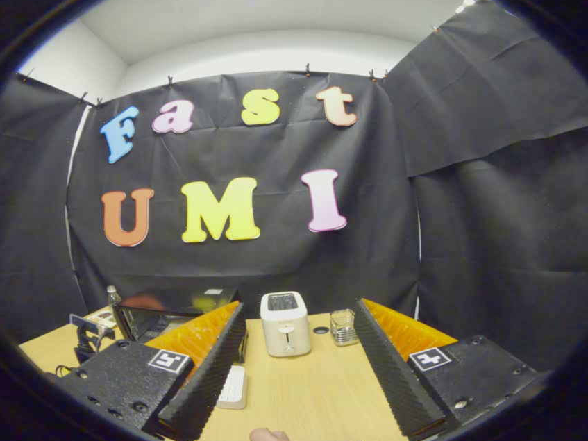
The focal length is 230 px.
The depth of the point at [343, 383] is 15.3 in.
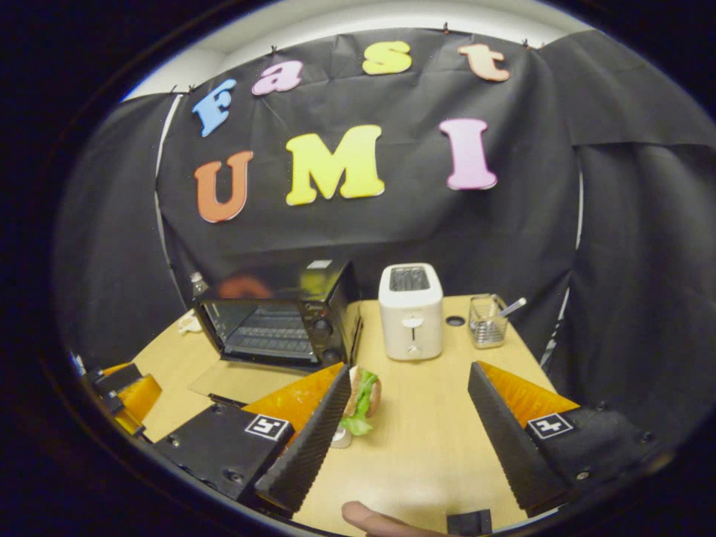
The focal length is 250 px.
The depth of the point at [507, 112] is 23.0 in.
